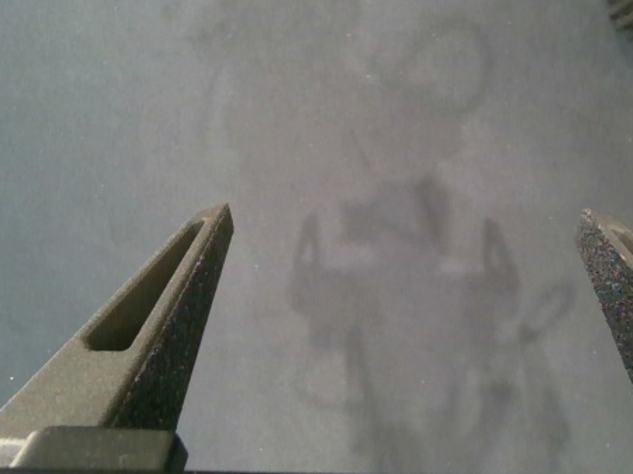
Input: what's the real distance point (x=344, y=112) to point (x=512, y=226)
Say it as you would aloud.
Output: twelve centimetres
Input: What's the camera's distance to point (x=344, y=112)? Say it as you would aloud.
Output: twenty-six centimetres
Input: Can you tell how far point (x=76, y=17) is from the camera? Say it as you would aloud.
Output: twenty-eight centimetres
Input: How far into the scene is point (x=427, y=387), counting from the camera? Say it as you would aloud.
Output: twenty-seven centimetres
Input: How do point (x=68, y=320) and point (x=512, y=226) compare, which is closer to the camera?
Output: point (x=512, y=226)
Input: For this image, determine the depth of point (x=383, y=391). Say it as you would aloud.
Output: twenty-seven centimetres
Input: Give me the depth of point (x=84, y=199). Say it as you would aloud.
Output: twenty-nine centimetres
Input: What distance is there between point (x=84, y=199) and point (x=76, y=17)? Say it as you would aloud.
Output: eleven centimetres
